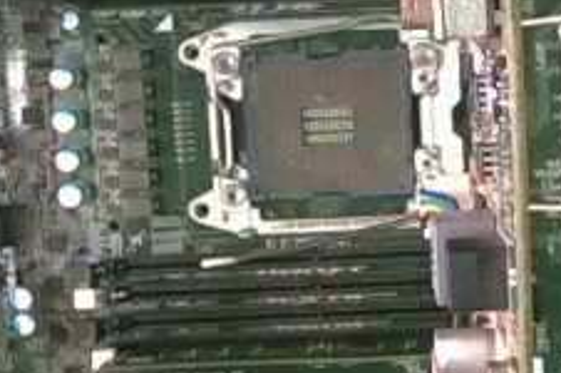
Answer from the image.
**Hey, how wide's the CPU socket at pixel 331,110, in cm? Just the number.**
8.4

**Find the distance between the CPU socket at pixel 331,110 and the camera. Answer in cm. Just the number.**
34.4

